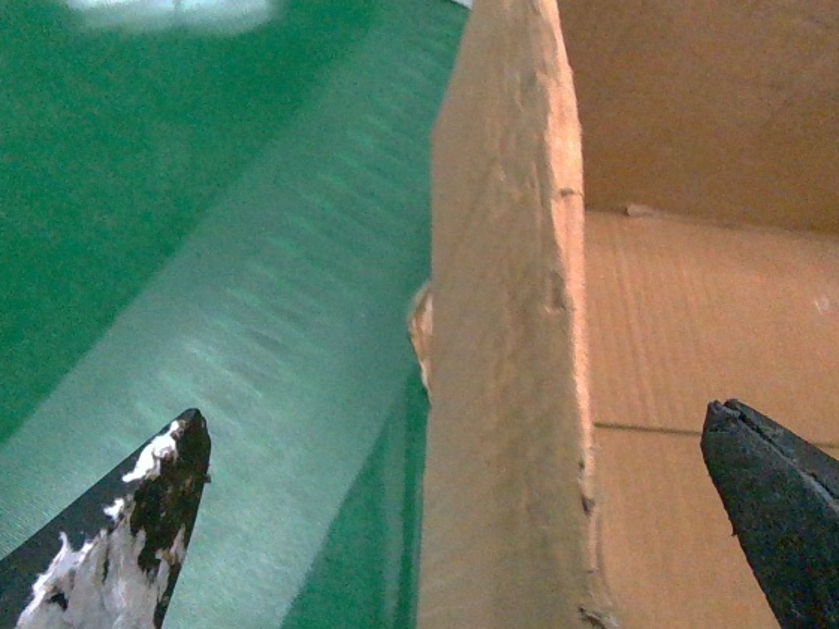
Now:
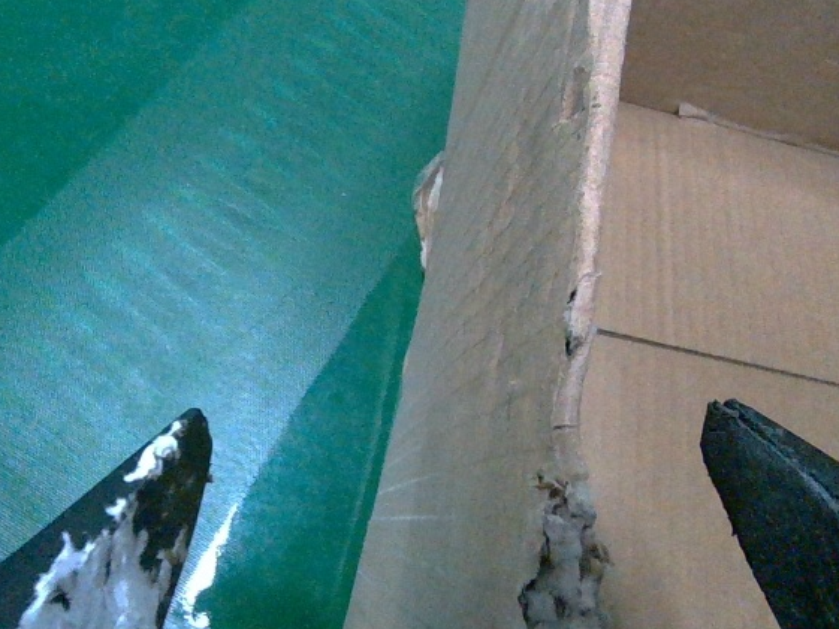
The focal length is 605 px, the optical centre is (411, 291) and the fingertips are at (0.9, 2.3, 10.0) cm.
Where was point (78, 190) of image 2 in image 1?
[126, 327]
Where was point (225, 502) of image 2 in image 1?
[275, 616]
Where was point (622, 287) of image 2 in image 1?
[605, 380]
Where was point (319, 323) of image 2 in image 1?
[349, 435]
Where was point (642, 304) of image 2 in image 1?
[625, 393]
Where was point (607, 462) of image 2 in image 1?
[619, 547]
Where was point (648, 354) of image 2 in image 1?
[637, 439]
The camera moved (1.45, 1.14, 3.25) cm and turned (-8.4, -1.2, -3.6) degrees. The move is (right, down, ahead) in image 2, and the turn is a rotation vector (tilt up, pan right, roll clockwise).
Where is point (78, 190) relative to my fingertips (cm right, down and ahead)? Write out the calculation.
Match in image 1: (126, 327)
Lens distortion: small
Without the rotation = (126, 327) rotated by (8.4, 1.2, 3.6) degrees = (141, 221)
Disparity in x = 141 - 78 = 63 px
Pixels from centre = 141 - 411 = -270 px
Depth = (focal length · move right - pixels from centre · move ahead) / disparity = (605 · 1.45 - (-270) · 3.25) / 63 = (877.25 - (-877.5)) / 63 = 1754.75 / 63 = 27.9 cm
Right of the camera = (x - centre x) · depth / focal length = (78 - 411) · 27.9 / 605 = -15.4 cm
Down from the camera = (y - centre y) · depth / focal length = (190 - 291) · 27.9 / 605 = -4.7 cm
Offset = (right, down, depth) - fingertips = (-15.4, -4.7, 27.9) - (0.9, 2.3, 10.0) = (-16.3, -7.0, 17.9) cm
Is that point where the fingertips would close? no
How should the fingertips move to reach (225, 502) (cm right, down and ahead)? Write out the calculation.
Match in image 1: (275, 616)
Lens distortion: small
Without the rotation = (275, 616) rotated by (8.4, 1.2, 3.6) degrees = (280, 500)
Disparity in x = 280 - 225 = 55 px
Pixels from centre = 280 - 411 = -131 px
Depth = (focal length · move right - pixels from centre · move ahead) / disparity = (605 · 1.45 - (-131) · 3.25) / 55 = (877.25 - (-425.75)) / 55 = 1303 / 55 = 23.7 cm
Right of the camera = (x - centre x) · depth / focal length = (225 - 411) · 23.7 / 605 = -7.3 cm
Down from the camera = (y - centre y) · depth / focal length = (502 - 291) · 23.7 / 605 = 8.3 cm
Offset = (right, down, depth) - fingertips = (-7.3, 8.3, 23.7) - (0.9, 2.3, 10.0) = (-8.2, 6.0, 13.7) cm
Is that point where the fingertips would close? no
